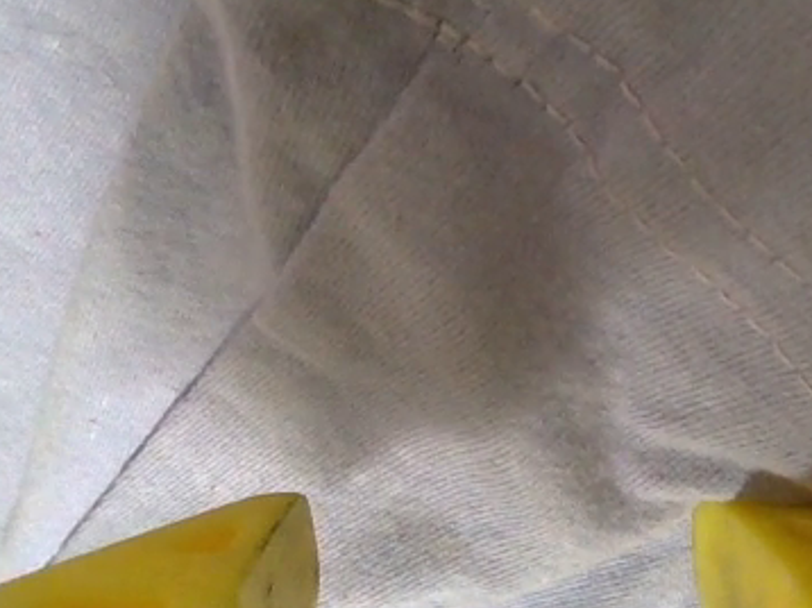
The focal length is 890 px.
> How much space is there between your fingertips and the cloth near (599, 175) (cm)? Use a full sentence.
Right now, the cloth near (599, 175) is 4.3 cm from the gripper tips.
